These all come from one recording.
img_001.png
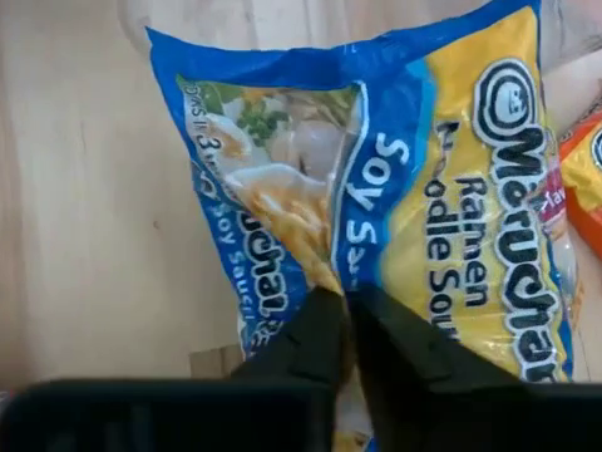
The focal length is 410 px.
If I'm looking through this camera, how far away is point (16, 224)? 0.147 m
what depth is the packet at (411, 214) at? 0.106 m
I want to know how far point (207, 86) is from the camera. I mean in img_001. 0.101 m
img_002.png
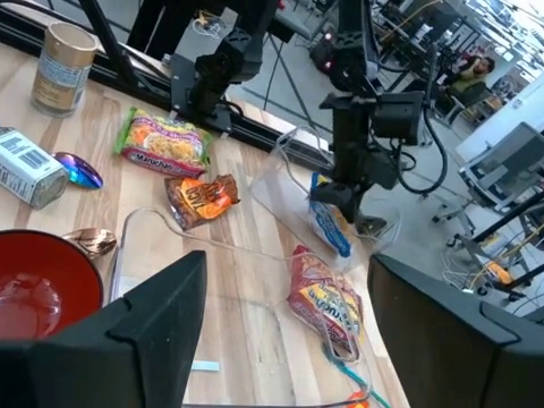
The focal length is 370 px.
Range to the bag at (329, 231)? 0.668 m
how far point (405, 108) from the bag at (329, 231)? 0.246 m
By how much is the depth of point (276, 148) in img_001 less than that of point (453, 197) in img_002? 4.418 m
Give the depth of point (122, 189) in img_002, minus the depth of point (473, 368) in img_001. 0.423 m
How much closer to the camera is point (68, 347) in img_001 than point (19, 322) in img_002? 0.135 m
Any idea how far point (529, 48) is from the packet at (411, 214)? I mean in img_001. 0.052 m
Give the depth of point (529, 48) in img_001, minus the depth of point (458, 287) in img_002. -2.977 m
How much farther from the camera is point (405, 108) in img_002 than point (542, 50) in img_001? 0.316 m
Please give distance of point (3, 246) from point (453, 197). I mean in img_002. 4.873 m
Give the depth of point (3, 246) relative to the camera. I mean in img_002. 0.284 m
